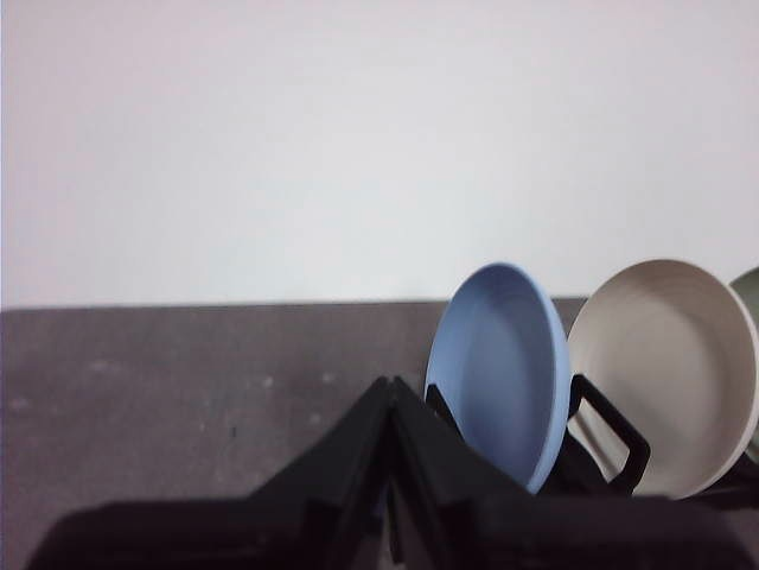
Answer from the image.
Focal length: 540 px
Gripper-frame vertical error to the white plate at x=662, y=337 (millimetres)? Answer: For the arm to point straight at the white plate at x=662, y=337, its up/down shift in gripper coordinates is 138 millimetres down.
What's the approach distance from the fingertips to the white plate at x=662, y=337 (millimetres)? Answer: In the pointing direction, the distance still to close between the jaws and the white plate at x=662, y=337 is 324 millimetres.
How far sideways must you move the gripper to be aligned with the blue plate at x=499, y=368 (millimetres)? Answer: The TCP must translate sideways to align with the blue plate at x=499, y=368, by 90 millimetres right.
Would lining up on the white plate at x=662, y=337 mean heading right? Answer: Yes
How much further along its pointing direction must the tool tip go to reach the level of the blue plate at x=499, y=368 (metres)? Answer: Projected onto the approach axis, the distance from the fingertips to the blue plate at x=499, y=368 comes to 0.282 metres.
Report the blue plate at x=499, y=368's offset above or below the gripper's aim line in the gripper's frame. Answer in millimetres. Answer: The up/down move of the end effector in its own frame that lines it up with the blue plate at x=499, y=368 is 146 millimetres down.
